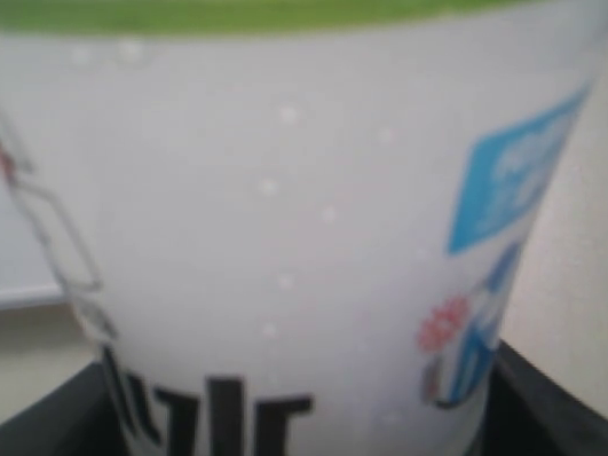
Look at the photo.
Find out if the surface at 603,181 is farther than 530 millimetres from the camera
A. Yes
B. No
B

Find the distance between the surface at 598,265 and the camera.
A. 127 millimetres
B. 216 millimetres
B

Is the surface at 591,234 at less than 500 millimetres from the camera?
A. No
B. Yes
B

